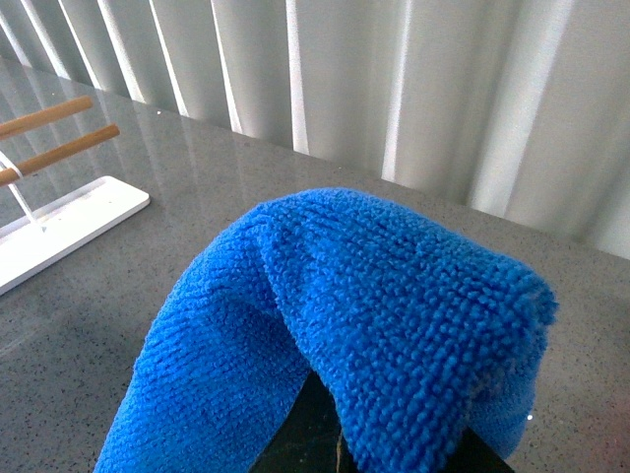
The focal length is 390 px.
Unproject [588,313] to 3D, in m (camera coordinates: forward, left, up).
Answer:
(0.389, -0.274, -0.073)

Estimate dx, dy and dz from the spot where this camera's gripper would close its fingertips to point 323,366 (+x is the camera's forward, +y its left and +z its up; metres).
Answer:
(-0.032, 0.006, 0.001)

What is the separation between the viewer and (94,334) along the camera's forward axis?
38.9 cm

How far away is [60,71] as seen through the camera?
1.028 meters

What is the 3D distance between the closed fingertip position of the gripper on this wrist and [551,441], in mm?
292

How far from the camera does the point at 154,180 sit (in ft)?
2.023

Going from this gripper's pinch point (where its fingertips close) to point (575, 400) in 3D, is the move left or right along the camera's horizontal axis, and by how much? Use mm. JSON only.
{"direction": "right", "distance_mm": 207}

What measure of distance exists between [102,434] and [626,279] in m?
0.534

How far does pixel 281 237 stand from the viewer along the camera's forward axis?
80 mm

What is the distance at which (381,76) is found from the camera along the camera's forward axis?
0.549 metres

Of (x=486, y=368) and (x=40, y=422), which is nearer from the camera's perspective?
(x=486, y=368)

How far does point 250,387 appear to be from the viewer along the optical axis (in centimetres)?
9.9

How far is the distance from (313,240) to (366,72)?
0.547 meters

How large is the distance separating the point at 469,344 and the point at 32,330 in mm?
462

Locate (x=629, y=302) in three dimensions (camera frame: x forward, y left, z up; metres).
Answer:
(0.398, -0.323, -0.062)

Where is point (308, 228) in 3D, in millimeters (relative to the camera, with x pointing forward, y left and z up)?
(79, 1, 3)

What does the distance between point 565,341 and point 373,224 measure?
0.378 m

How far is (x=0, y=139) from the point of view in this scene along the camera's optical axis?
0.437 metres

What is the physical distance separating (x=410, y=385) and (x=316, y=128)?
0.592 m

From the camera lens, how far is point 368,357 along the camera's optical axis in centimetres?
6.5

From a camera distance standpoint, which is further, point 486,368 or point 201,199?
point 201,199

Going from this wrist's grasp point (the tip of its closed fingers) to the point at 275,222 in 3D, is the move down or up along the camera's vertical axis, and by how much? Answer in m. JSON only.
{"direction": "up", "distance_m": 0.026}

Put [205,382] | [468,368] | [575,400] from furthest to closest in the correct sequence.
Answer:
[575,400] → [205,382] → [468,368]

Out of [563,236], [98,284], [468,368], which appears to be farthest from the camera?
[563,236]

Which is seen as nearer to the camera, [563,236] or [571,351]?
[571,351]

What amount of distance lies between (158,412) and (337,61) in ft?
1.788

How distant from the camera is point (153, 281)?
0.444 m
